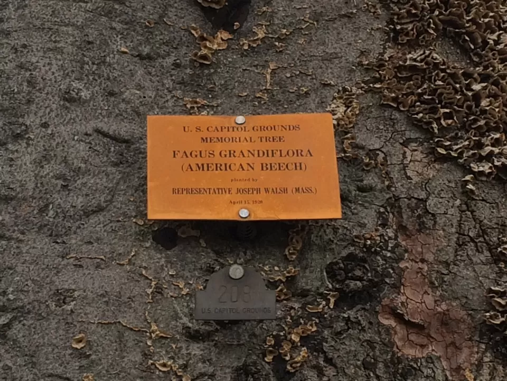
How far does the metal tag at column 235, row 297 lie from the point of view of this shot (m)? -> roughly 0.738 m
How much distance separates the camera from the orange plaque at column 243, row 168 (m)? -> roughly 0.754 m
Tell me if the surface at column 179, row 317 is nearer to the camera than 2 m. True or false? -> true
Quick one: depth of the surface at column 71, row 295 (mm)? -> roughly 731 mm
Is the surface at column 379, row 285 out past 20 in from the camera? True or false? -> true
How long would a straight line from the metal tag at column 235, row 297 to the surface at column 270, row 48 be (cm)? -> roughly 23.9 cm
